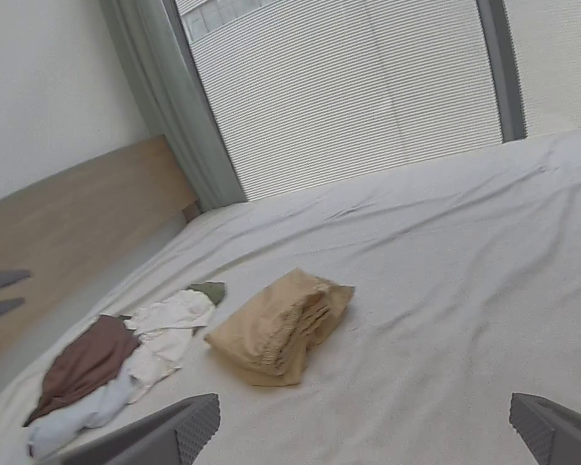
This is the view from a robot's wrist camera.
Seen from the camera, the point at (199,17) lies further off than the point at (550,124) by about 43cm.
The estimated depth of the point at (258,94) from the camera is 151cm.
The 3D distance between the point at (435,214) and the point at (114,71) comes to 165cm.
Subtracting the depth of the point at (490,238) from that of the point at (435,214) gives 18cm.
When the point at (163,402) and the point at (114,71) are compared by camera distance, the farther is the point at (114,71).
